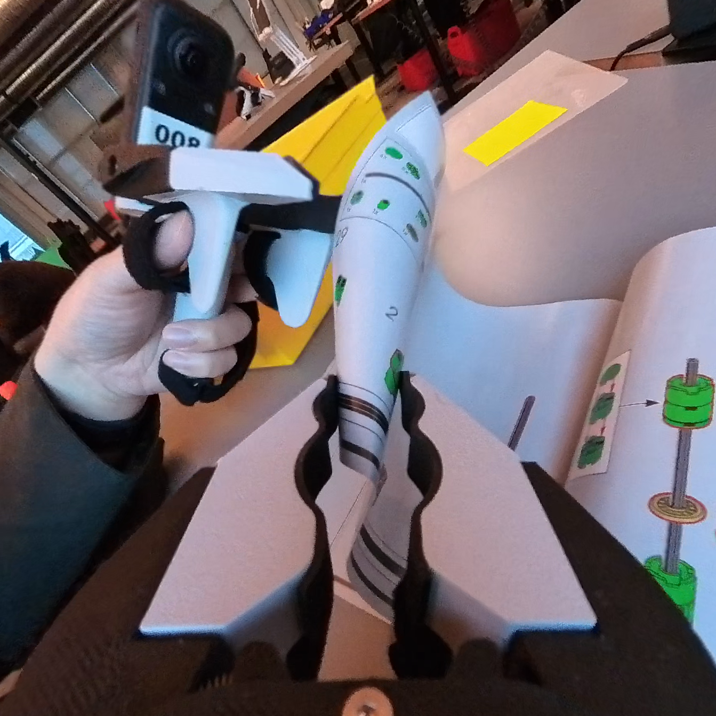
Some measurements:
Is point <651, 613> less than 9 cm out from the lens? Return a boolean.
true
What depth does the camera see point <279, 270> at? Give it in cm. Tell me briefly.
The camera sees point <279, 270> at a depth of 22.1 cm.
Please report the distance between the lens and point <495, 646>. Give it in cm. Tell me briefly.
Relative to the camera, point <495, 646> sits at a depth of 5.4 cm.
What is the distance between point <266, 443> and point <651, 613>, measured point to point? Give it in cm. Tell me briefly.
The distance of point <266, 443> from point <651, 613> is about 8.0 cm.
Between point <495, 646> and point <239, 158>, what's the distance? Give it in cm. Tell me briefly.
Point <495, 646> and point <239, 158> sit about 16.1 cm from each other.
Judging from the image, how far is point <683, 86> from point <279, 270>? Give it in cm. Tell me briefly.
A straight line from point <683, 86> to point <279, 270> would be 31.2 cm long.
